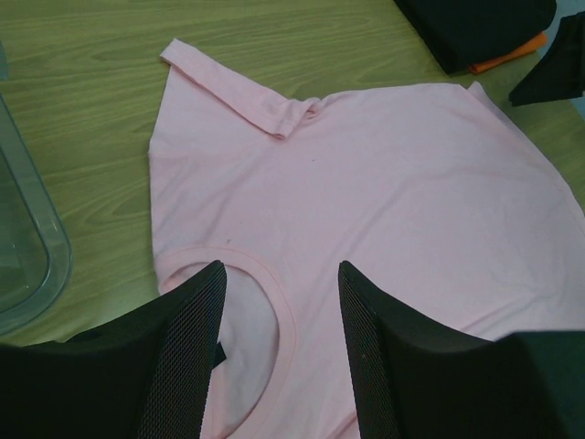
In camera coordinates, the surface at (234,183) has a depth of 37.6 centimetres.
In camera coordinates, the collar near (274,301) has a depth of 34.9 centimetres.
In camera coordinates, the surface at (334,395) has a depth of 33.8 centimetres.
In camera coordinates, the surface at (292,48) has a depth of 46.9 centimetres.
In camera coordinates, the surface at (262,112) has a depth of 41.4 centimetres.
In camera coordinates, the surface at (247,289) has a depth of 34.4 centimetres.
